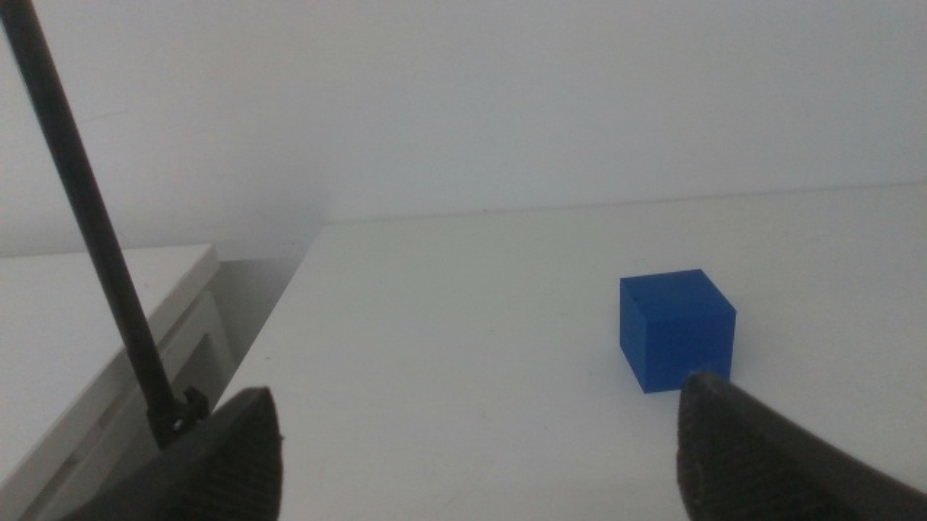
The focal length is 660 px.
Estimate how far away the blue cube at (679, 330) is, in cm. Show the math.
True span: about 6.9 cm
Opposite edges: (621, 337), (734, 324)
Apparent span = sqrt((734 - 621)^2 + (337 - 324)^2) = 114 px
Distance from the camera = focal length * true span / apparent span = 660 * 6.9 / 114 = 39.9 cm
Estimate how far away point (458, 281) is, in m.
0.54
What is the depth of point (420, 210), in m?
0.66
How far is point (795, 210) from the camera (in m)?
0.59
